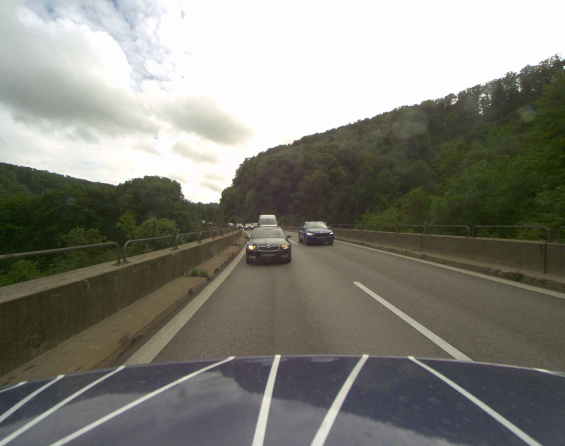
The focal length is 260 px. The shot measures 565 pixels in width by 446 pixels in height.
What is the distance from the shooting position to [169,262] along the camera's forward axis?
6178 millimetres

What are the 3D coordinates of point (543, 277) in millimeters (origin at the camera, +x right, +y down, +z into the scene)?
(6095, 1262, 6166)

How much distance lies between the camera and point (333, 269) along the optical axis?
923cm

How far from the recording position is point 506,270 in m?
7.15

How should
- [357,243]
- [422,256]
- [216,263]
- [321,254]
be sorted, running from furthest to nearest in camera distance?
[357,243], [321,254], [422,256], [216,263]

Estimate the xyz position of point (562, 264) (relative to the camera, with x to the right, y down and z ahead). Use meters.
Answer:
(6.11, 0.92, 5.78)

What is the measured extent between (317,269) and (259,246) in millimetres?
2287

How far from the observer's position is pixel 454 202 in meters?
24.5

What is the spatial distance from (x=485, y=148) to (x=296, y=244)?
39.6 m

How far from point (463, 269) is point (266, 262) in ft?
20.4

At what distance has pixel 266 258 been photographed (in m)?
9.42

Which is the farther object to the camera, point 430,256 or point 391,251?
point 391,251

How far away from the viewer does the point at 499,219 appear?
23.2 m

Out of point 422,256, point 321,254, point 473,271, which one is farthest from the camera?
point 321,254

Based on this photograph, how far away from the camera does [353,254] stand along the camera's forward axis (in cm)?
1337

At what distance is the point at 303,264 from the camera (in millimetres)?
10480

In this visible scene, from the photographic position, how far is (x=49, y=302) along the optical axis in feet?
9.68

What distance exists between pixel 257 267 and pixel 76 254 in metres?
36.4

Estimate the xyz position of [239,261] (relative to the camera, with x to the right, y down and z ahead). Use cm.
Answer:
(-198, 172, 1164)

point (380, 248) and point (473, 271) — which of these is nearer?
point (473, 271)

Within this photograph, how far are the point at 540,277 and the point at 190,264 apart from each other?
8992mm

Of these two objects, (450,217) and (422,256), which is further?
(450,217)

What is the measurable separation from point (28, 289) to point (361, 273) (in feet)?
253
